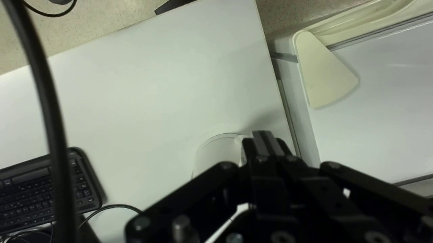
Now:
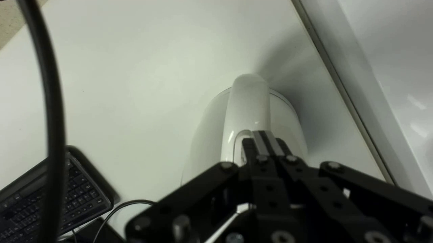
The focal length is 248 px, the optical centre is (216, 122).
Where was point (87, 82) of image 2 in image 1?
[113, 102]
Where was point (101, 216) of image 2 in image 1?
[84, 214]
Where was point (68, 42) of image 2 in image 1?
[108, 69]
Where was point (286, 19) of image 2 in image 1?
[272, 98]
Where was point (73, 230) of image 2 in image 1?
[52, 222]
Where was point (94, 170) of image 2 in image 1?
[92, 173]
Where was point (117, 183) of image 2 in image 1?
[108, 186]
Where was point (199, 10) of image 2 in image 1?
[216, 76]
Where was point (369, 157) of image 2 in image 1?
hidden
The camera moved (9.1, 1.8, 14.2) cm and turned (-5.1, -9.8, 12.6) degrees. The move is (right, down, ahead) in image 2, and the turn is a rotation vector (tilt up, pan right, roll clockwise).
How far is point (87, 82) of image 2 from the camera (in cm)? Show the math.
Same point in image 1: (113, 102)
Lens distortion: small
Corrected for the turn = (113, 102) rotated by (5.1, 9.8, -12.6) degrees = (155, 99)
Shift in x = 155 - 87 = 68 px
Pixels from centre = 155 - 216 = -61 px
Depth = (focal length * move right - pixels from centre * move ahead) / shift = (248 * 9.1 - (-61) * 14.2) / 68 = (2256.8 - (-866.2)) / 68 = 3123 / 68 = 45.9 cm
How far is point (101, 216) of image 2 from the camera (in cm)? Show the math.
Same point in image 1: (84, 214)
Lens distortion: small
Corrected for the turn = (84, 214) rotated by (5.1, 9.8, -12.6) degrees = (155, 204)
Shift in x = 155 - 101 = 54 px
Pixels from centre = 155 - 216 = -61 px
Depth = (focal length * move right - pixels from centre * move ahead) / shift = (248 * 9.1 - (-61) * 14.2) / 54 = (2256.8 - (-866.2)) / 54 = 3123 / 54 = 57.8 cm
